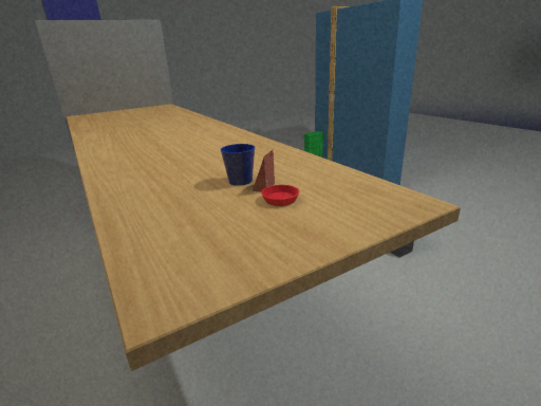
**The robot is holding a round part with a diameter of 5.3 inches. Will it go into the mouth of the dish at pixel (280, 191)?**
No

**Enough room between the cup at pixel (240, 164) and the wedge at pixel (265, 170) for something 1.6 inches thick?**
No

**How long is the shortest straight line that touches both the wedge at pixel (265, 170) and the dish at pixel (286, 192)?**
0.5 inches

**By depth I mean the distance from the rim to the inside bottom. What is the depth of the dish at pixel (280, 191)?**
0.5 inches

